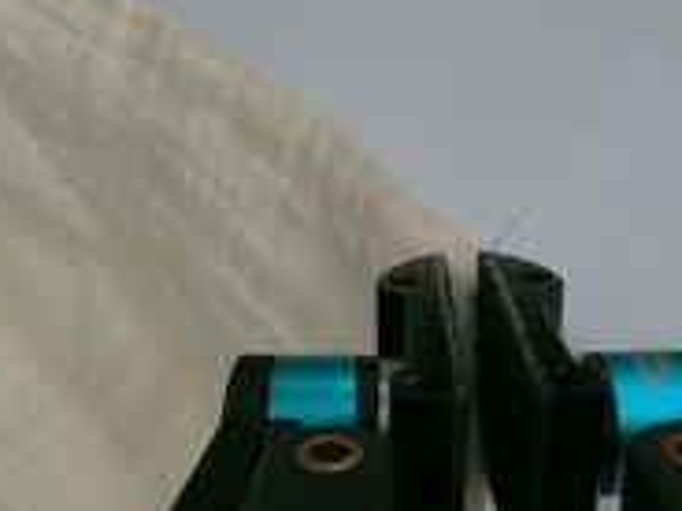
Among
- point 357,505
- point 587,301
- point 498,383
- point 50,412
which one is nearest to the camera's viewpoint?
point 357,505

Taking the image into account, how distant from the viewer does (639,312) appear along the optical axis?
0.657 ft

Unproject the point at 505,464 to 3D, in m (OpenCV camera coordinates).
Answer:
(0.018, 0.023, 0.087)

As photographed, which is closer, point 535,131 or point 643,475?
point 643,475

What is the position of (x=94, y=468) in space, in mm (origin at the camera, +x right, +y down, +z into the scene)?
(-68, 59, 224)

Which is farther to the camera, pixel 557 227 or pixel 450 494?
pixel 557 227

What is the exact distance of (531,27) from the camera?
0.918ft

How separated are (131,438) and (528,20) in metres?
0.191

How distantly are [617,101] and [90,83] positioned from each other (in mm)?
155

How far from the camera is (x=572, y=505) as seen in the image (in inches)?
3.01

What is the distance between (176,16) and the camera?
0.356 m

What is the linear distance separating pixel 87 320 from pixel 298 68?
0.122 metres

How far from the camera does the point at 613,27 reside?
0.875 feet

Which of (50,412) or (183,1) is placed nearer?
(50,412)

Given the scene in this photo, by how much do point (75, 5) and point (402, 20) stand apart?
12.2 cm

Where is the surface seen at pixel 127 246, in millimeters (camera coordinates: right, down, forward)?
(-63, -2, 242)

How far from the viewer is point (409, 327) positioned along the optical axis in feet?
0.296

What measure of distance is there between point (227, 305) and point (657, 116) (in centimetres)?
13.8

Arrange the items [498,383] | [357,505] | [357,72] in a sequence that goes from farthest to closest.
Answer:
[357,72]
[498,383]
[357,505]

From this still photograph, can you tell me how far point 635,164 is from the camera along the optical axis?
22.9 cm

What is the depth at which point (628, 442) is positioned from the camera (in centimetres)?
7.0

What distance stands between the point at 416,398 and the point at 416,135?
19.6 cm

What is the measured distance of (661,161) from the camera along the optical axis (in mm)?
227
